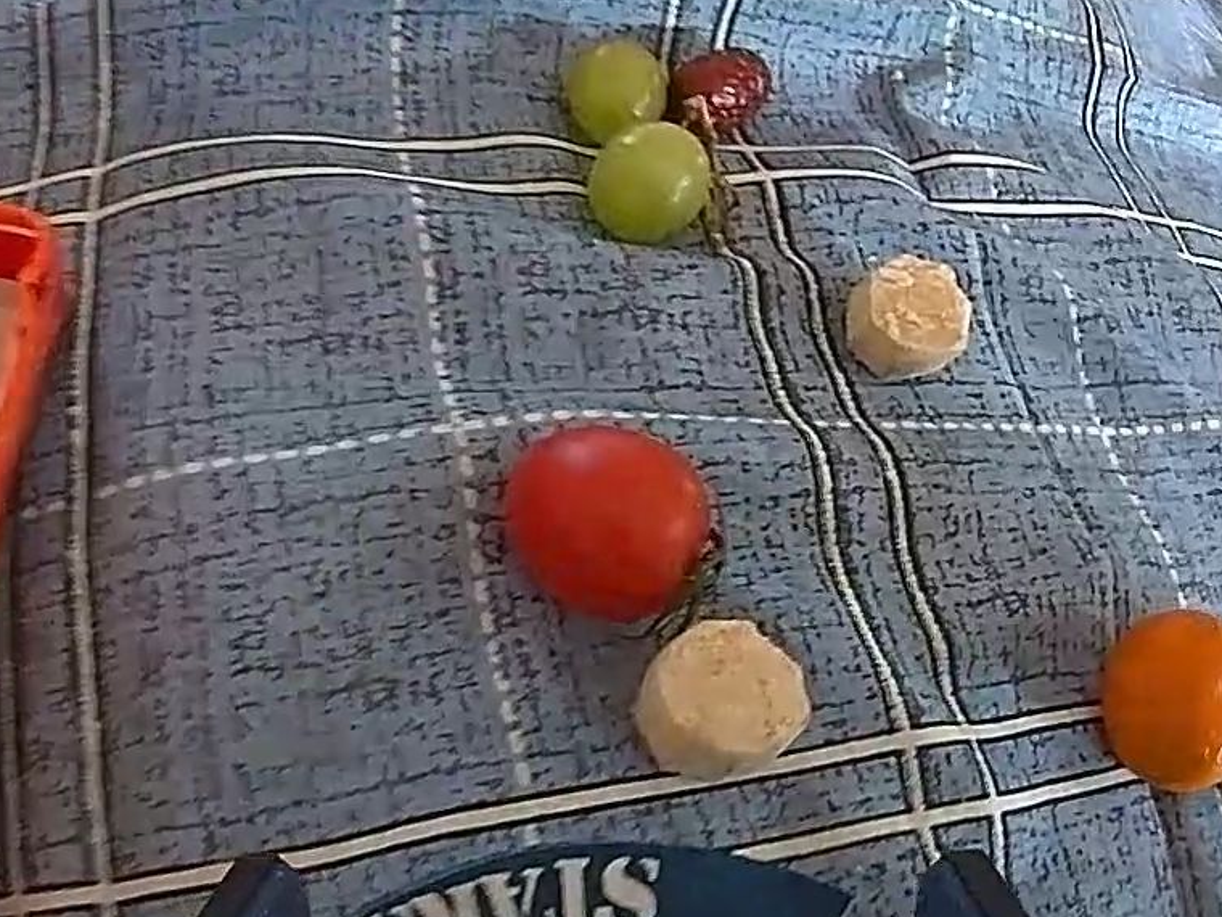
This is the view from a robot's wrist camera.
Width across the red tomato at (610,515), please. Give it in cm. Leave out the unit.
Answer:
3.4
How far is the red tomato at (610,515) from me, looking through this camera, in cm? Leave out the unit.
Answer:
15.6
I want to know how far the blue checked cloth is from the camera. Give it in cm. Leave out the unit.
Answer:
20.3
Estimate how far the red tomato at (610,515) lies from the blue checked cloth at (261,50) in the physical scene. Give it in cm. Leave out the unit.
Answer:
15.4
